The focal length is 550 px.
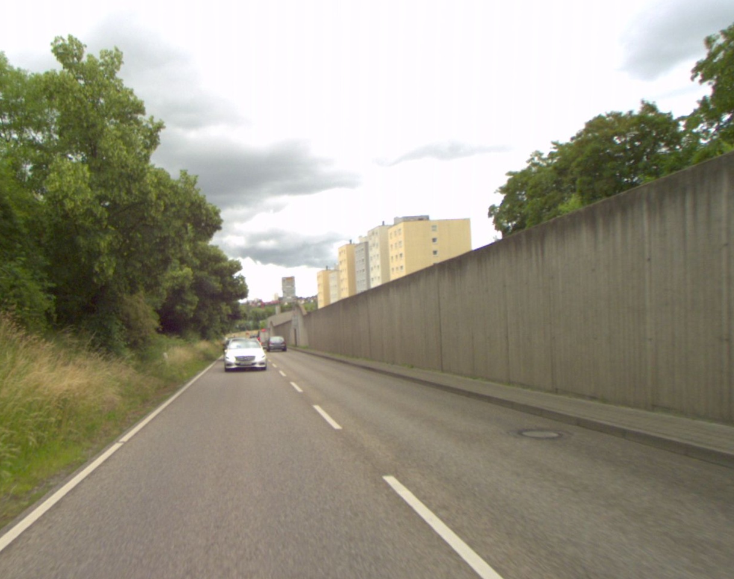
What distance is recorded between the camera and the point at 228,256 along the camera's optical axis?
34066 mm

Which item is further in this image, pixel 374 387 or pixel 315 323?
pixel 315 323

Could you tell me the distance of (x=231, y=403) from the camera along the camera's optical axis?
1310 centimetres

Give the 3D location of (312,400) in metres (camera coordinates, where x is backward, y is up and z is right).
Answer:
(-13.38, -2.75, -1.46)

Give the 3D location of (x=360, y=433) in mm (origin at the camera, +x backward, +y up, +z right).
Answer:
(-9226, -2412, -207)

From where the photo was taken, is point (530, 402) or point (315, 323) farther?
point (315, 323)

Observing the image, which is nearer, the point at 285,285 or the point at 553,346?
the point at 553,346

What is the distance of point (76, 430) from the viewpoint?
296 inches

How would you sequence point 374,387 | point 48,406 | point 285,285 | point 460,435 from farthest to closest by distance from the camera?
point 285,285, point 374,387, point 460,435, point 48,406

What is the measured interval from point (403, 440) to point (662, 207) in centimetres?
478

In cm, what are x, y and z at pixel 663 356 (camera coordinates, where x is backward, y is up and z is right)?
(-880, -99, 394)

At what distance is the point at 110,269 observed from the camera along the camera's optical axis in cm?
1357

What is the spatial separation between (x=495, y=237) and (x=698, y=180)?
5204cm

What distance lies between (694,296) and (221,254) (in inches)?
1185

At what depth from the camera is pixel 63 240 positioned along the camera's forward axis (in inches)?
590

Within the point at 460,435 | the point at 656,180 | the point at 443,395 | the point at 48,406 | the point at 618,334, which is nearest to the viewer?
the point at 48,406

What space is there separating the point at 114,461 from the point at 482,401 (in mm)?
7832

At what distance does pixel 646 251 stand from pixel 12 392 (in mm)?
9397

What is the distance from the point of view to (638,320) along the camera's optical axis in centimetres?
928

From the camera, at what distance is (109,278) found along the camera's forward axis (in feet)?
43.3

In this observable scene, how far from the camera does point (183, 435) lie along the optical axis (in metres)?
8.68

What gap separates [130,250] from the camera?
51.3ft

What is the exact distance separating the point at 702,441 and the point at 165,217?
13.1 meters
